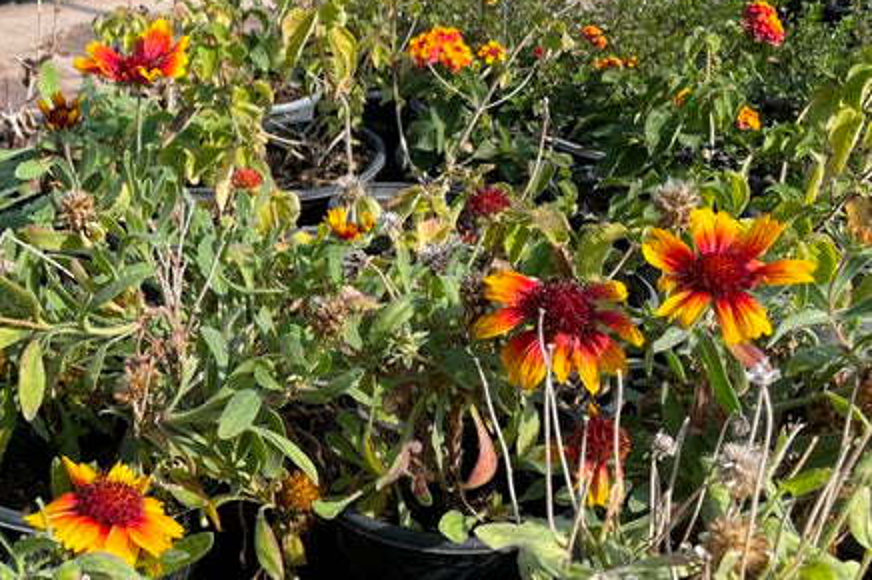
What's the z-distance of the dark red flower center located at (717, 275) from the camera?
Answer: About 823 millimeters.
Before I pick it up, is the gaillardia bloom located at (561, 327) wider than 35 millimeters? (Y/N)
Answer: Y.
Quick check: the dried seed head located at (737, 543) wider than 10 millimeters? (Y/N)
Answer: Y.
